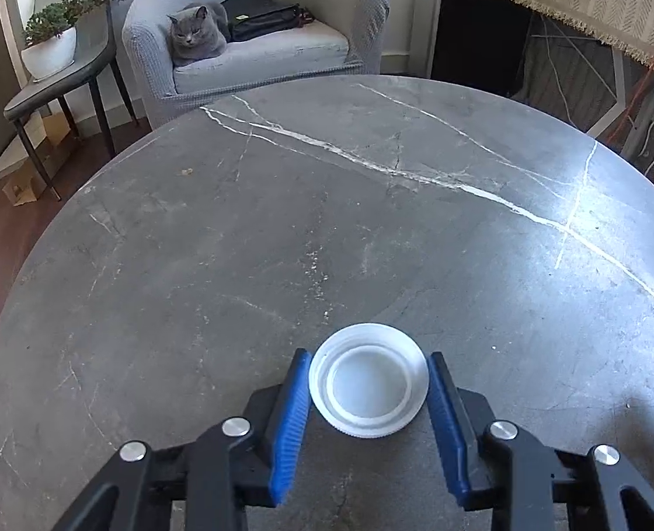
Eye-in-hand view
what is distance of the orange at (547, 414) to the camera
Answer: Not in the image
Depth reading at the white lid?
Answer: Around 119 millimetres
